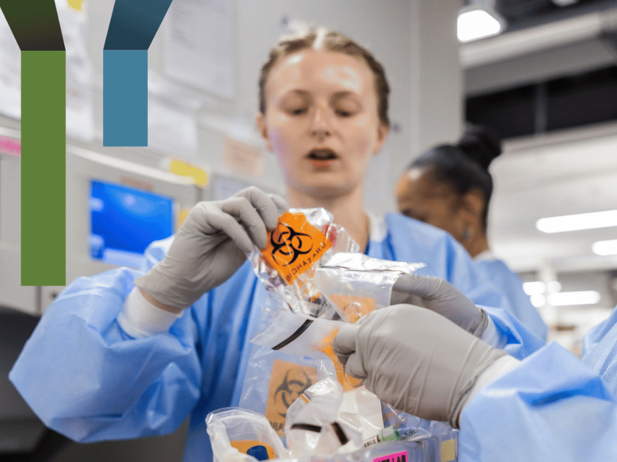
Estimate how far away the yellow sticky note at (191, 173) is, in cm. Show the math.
Endpoints: (169, 161), (208, 180)
Actual size ≈ 13.3 cm
Apparent size = √((208 - 169)² + (180 - 161)²) = 43 px
Focal length ≈ 720 px
Depth = focal length · actual size / apparent size = 720 · 13.3 / 43 = 222.7 cm
